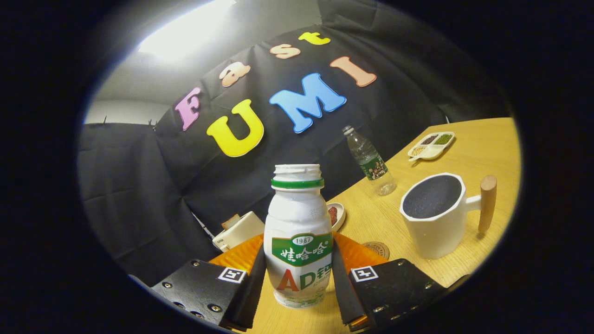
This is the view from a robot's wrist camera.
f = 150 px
- nearer the camera, the white juice bottle near 298,232 or the white box near 237,230: the white juice bottle
- pixel 216,118 camera distance: 77 cm
- foreground pick, pixel 392,139 vs pixel 262,250: pixel 262,250
- pixel 400,120 depth value: 68 cm
- farther one between pixel 336,110 and pixel 276,222: pixel 336,110
- pixel 423,186 observed depth: 14 cm
